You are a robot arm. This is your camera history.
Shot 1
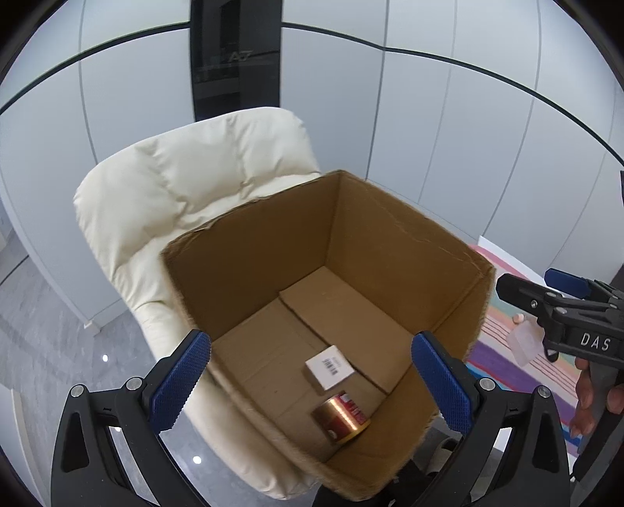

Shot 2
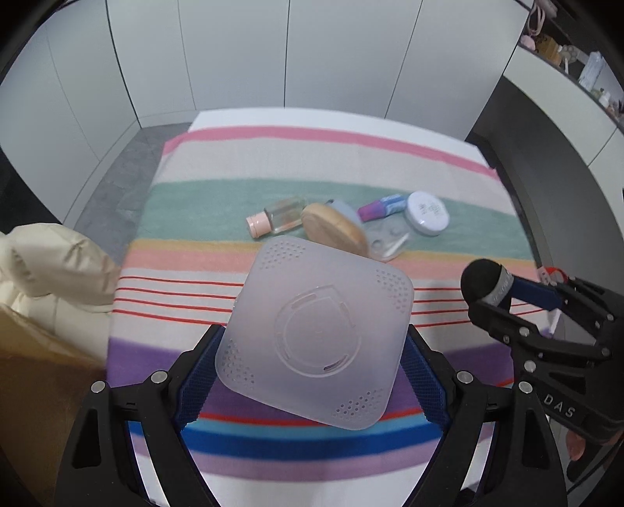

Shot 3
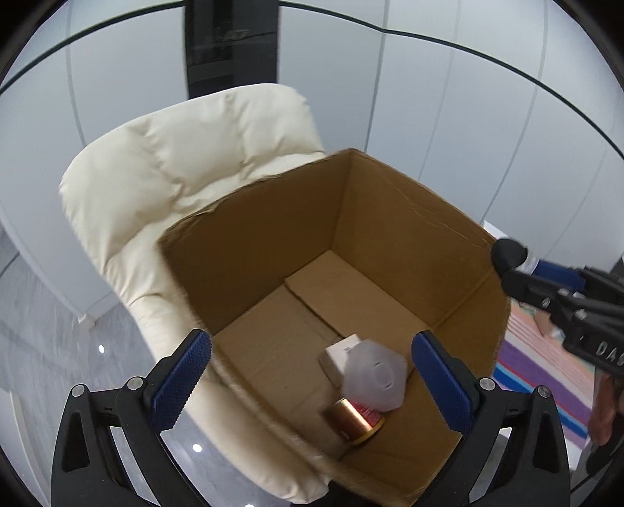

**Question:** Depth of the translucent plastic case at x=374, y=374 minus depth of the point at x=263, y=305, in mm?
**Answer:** -123

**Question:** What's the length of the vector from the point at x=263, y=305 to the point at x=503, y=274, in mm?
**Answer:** 338

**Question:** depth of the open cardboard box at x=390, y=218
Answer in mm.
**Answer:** 342

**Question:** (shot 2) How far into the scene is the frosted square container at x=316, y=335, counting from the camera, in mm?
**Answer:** 98

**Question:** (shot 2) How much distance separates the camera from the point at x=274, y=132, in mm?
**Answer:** 300

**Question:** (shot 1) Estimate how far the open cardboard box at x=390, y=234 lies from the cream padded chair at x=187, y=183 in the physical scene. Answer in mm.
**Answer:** 360

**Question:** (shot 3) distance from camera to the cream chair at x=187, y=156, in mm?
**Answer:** 333

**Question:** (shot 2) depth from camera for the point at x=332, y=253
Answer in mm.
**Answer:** 113

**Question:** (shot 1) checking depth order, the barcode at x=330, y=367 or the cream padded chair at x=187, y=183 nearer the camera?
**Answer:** barcode

